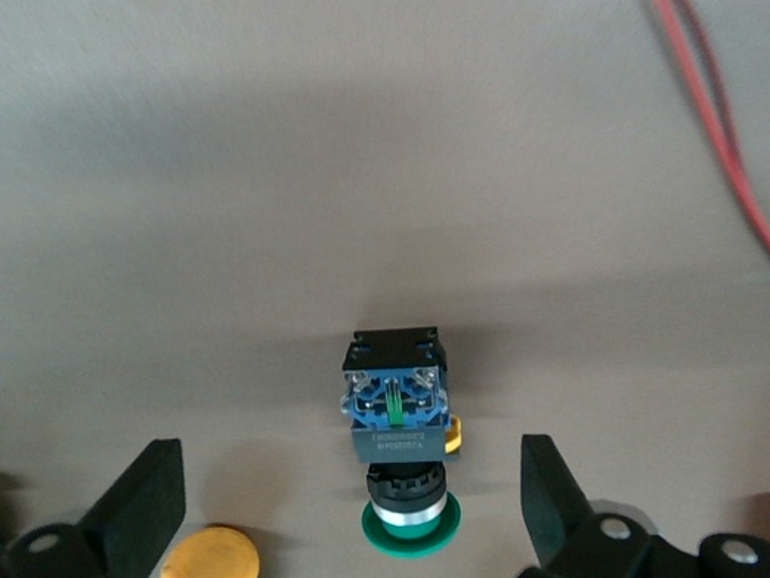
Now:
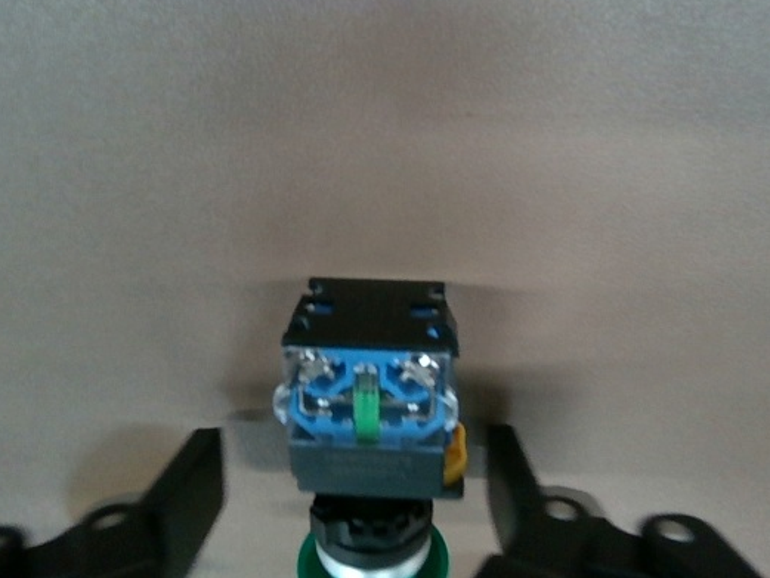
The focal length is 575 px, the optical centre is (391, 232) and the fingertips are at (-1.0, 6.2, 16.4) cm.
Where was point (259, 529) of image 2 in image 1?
[335, 513]
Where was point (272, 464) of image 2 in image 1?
[343, 461]
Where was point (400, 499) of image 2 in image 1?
[421, 462]
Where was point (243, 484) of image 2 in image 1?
[323, 478]
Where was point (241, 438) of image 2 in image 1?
[320, 443]
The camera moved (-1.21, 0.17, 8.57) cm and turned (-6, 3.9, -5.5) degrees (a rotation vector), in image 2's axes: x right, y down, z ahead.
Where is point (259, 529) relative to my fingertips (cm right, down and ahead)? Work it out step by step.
Match in image 1: (335, 513)
Lens distortion: small
Without the rotation = (335, 513) rotated by (6, -3.9, 5.5) degrees = (275, 436)
Shift in y = 436 - 529 = -93 px
Pixels from centre = 436 - 232 = 204 px
Depth = (focal length * move down - pixels from centre * move ahead) / shift = (575 * 0.17 - 204 * 8.57) / (-93) = (97.75 - 1748.28) / (-93) = -1650.53 / (-93) = 17.7 cm
Right of the camera ≈ -4.1 cm
Down from the camera ≈ 9.3 cm
From the fingertips = (right, down, depth) - fingertips = (-4.1, 9.3, 17.7) - (-1.0, 6.2, 16.4) = (-3.1, 3.1, 1.3) cm
If I closed now, would that point be between the fingertips? no
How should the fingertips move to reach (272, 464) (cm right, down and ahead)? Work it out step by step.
Match in image 1: (343, 461)
Lens distortion: small
Without the rotation = (343, 461) rotated by (6, -3.9, 5.5) degrees = (287, 388)
Shift in y = 388 - 464 = -76 px
Pixels from centre = 388 - 232 = 156 px
Depth = (focal length * move down - pixels from centre * move ahead) / shift = (575 * 0.17 - 156 * 8.57) / (-76) = (97.75 - 1336.92) / (-76) = -1239.17 / (-76) = 16.3 cm
Right of the camera = (x - centre x) * depth / focal length = (272 - 391) * 16.3 / 575 = -3.4 cm
Down from the camera = (y - centre y) * depth / focal length = (464 - 232) * 16.3 / 575 = 6.6 cm
From the fingertips = (right, down, depth) - fingertips = (-3.4, 6.6, 16.3) - (-1.0, 6.2, 16.4) = (-2.4, 0.4, -0.1) cm
If I closed now, would that point be between the fingertips? maybe
